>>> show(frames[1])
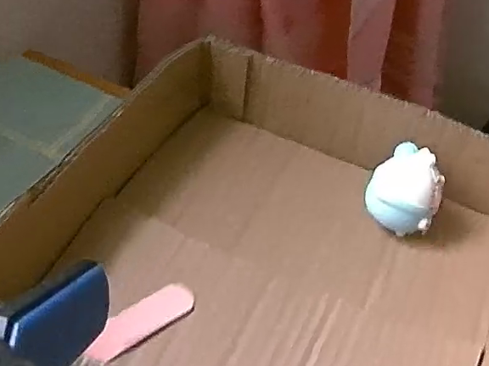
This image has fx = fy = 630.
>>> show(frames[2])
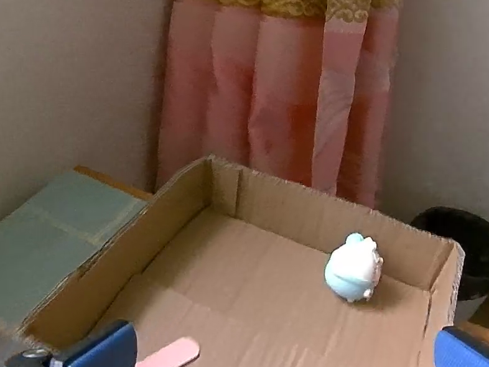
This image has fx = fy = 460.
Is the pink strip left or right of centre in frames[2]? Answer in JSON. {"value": "left"}
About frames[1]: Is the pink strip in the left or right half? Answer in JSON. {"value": "left"}
